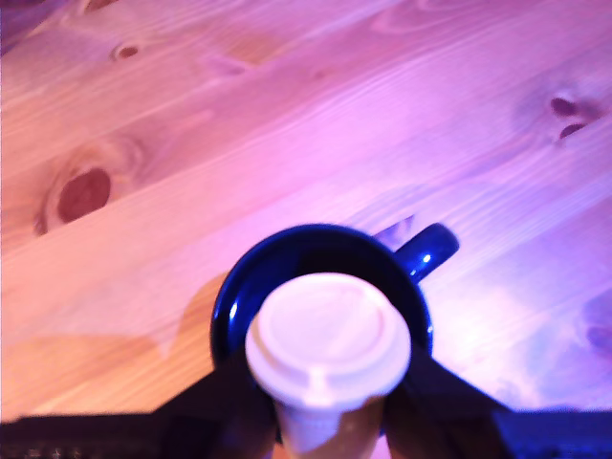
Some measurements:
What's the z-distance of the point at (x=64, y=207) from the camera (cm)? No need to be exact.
~27 cm.

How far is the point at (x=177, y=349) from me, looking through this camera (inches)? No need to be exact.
~10 in.

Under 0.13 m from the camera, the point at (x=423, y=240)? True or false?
False.

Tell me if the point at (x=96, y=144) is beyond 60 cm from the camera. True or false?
False.

